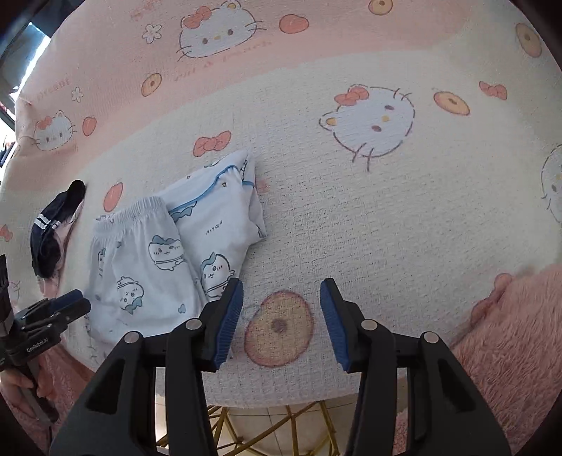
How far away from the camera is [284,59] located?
0.279m

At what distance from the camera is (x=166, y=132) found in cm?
27.1

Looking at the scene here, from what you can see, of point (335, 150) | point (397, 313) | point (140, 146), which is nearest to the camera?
point (397, 313)

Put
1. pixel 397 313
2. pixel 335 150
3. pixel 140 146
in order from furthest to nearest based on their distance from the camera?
pixel 140 146, pixel 335 150, pixel 397 313

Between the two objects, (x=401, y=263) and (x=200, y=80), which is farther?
(x=200, y=80)

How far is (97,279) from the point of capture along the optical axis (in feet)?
0.569

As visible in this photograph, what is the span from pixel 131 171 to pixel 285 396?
1.132 feet

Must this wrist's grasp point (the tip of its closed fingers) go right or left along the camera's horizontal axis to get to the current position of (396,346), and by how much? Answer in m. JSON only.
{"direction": "right", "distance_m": 0.043}

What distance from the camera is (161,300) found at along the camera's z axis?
16.2 centimetres

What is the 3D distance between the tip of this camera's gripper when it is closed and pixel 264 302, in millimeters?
40

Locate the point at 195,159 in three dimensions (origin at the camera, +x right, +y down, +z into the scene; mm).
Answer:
(-99, -84, 231)

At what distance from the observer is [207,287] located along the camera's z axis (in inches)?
6.38

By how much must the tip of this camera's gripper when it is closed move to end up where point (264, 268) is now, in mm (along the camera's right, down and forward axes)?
(-14, -7, 42)

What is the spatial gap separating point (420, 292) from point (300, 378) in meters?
0.113

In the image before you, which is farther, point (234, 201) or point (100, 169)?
point (100, 169)

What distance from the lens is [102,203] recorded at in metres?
0.262

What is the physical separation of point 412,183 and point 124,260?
28.7 cm

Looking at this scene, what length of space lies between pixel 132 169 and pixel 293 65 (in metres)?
0.298

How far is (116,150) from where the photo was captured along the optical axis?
0.301m

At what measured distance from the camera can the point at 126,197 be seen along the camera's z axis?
9.75 inches

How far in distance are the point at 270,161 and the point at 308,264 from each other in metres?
0.107

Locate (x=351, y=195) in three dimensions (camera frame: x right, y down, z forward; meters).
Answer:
(0.061, -0.031, 0.176)

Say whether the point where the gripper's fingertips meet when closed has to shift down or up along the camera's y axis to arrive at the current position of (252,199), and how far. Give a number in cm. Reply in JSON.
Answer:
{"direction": "up", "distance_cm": 6.4}

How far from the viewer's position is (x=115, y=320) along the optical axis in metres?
0.165

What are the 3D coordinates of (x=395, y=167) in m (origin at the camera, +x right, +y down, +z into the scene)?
(0.108, -0.059, 0.174)

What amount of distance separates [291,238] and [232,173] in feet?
0.253

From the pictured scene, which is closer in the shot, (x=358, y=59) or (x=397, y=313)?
(x=397, y=313)
